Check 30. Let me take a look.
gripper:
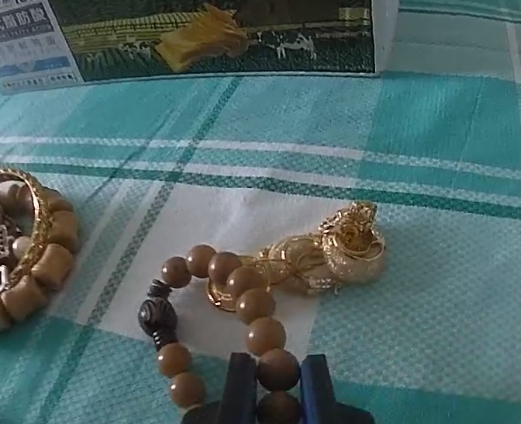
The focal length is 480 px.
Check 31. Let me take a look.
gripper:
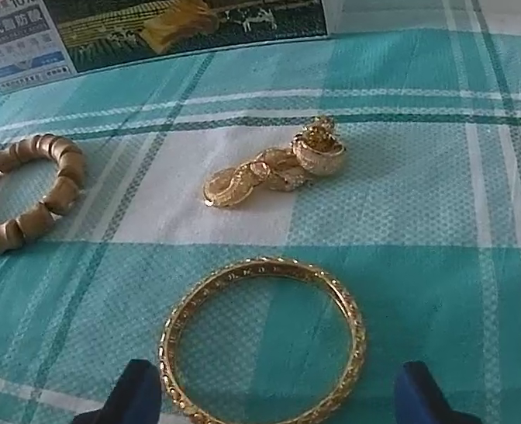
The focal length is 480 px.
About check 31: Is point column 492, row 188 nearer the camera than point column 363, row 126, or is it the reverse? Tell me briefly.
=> Point column 492, row 188, it seems.
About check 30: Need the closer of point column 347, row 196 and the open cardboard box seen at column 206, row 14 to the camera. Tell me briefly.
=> Should be point column 347, row 196.
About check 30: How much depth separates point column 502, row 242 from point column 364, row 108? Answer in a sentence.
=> The gap is 6.4 cm.
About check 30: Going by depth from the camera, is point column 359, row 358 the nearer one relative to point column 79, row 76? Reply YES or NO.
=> YES
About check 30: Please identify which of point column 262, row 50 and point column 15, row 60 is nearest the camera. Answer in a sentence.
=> Point column 262, row 50 sits closer.
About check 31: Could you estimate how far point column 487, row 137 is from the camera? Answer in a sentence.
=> The camera is 20.0 cm from point column 487, row 137.
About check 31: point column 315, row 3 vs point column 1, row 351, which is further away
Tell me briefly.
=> Point column 315, row 3, by depth.
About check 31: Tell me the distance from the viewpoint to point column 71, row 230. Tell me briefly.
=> Roughly 21.2 cm from the viewpoint.
